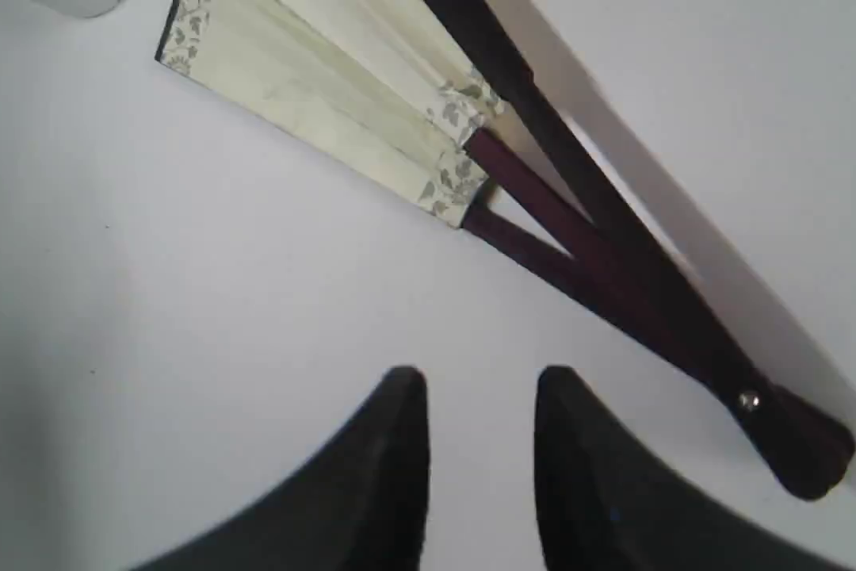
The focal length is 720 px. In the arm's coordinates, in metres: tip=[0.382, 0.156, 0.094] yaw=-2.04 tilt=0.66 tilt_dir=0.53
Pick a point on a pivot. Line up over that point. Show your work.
Pivot: at (748, 400)
Going straight down, the gripper lands at: (659, 353)
Error right in the picture ≈ 0.028 m
Error up in the picture ≈ -0.006 m
Picture right, in the arm's axes = (cos(yaw), sin(yaw)) = (cos(-2.04), sin(-2.04)) = (-0.452, -0.892)
Picture up, in the arm's axes = (-sin(yaw), cos(yaw)) = (0.892, -0.452)
Move = error right × picture right + error up × picture up = 0.028 × (-0.452, -0.892) + (-0.006) × (0.892, -0.452) = (-0.018, -0.022) m
Target = tip + move = (0.382, 0.156) + (-0.018, -0.022) = (0.364, 0.134) m
Distance to move = √((-0.018)² + (-0.022)²) = 0.028 m
Lined up already (within 0.02 m)? 0.028 ≥ 0.02, so no
